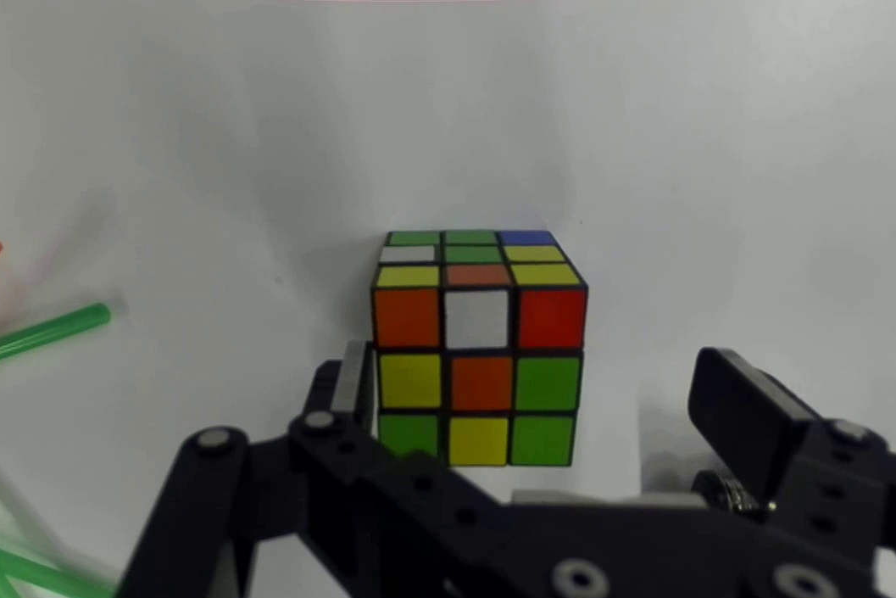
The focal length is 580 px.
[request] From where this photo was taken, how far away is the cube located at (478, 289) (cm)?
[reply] 14.1
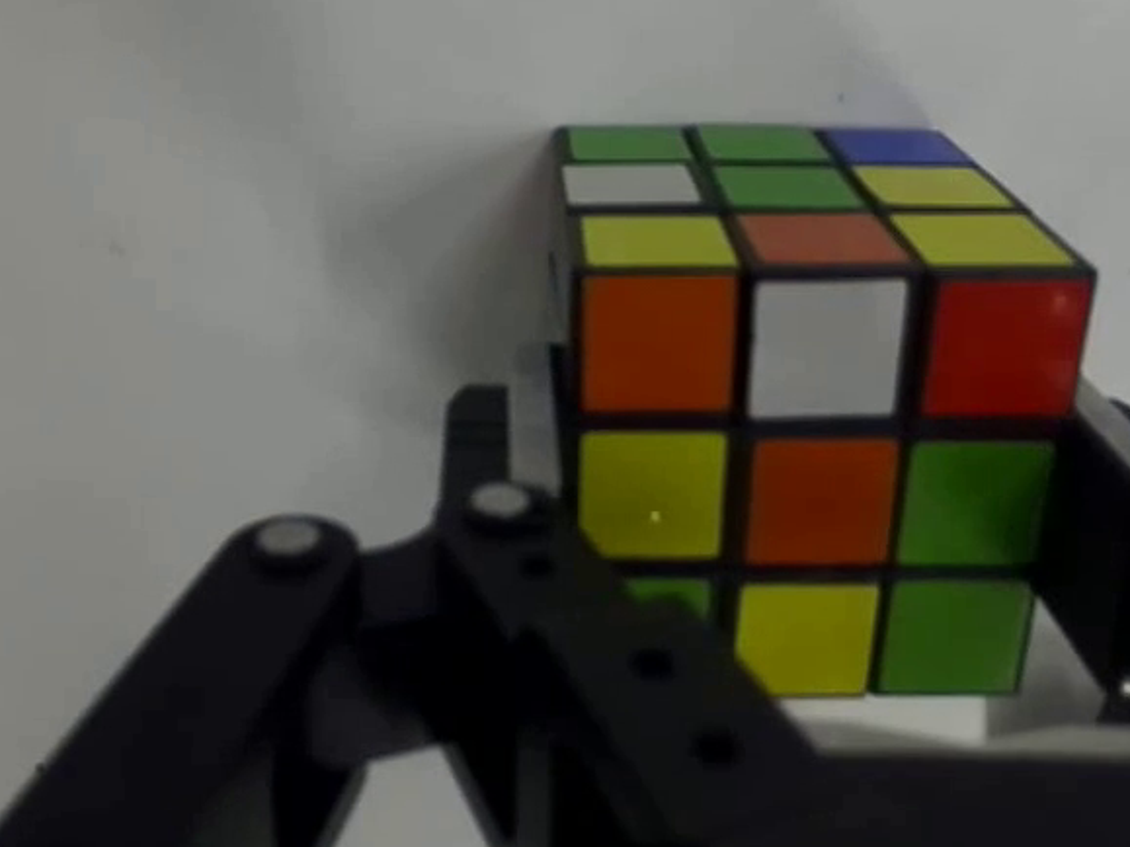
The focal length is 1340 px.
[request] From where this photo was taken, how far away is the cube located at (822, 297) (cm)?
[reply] 14.0
